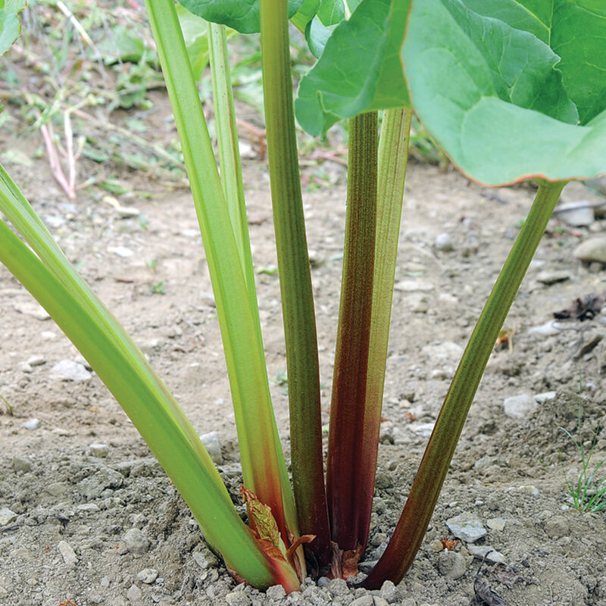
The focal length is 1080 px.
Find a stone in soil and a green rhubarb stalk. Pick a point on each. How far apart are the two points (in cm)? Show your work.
Stone in soil: pixel (466, 527), depth: about 90.2 cm
Green rhubarb stalk: pixel (354, 345), depth: about 84.7 cm
Gap across the image: about 18.2 cm
Depth gap = 90.2 - 84.7 = 5.5 cm
Distance = sqrt(gap across the image^2 + depth gap^2) = sqrt(18.2^2 + 5.5^2) = 19.0 cm
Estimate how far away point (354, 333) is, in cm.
84.4
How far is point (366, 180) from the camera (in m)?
0.82
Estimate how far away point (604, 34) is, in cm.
79.4
